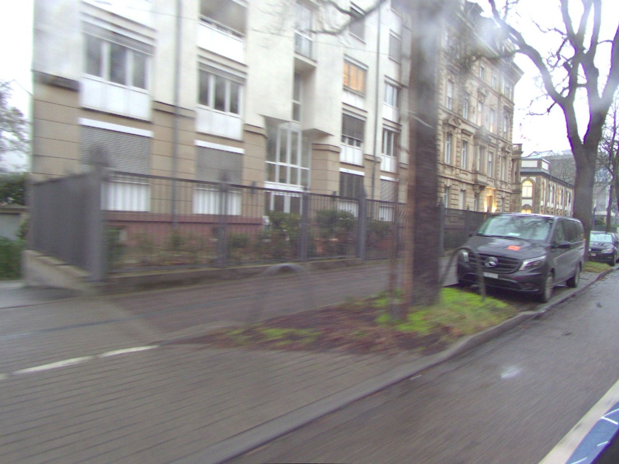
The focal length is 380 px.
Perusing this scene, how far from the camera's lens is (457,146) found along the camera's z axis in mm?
29590

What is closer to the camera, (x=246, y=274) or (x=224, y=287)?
(x=224, y=287)

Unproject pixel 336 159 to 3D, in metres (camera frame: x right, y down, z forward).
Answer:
(1.37, -3.57, 19.58)

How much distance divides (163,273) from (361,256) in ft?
20.5

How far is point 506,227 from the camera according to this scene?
1025 cm

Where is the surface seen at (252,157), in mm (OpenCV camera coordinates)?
(-2352, -2973, 15788)

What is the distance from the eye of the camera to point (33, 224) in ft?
33.2

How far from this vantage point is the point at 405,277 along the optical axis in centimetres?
521

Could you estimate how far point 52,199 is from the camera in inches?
341

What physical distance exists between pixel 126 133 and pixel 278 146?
6.92 m

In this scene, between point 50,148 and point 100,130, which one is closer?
point 50,148

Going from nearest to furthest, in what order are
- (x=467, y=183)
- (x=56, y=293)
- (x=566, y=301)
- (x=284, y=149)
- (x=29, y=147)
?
(x=56, y=293)
(x=566, y=301)
(x=29, y=147)
(x=284, y=149)
(x=467, y=183)

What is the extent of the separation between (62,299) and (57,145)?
687cm

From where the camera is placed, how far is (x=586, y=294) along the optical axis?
9.34 m

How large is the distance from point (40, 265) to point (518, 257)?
10.6 m

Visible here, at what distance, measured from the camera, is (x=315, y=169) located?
19.1 m

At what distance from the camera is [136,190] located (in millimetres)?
12684

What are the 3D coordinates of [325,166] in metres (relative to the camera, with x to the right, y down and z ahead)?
(0.79, -3.16, 19.14)

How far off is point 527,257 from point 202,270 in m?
6.59

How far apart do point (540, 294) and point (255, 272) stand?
6.07 meters

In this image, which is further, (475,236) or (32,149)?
(32,149)

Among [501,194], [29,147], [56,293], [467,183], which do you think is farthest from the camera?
[501,194]

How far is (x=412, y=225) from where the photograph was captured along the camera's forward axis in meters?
5.21
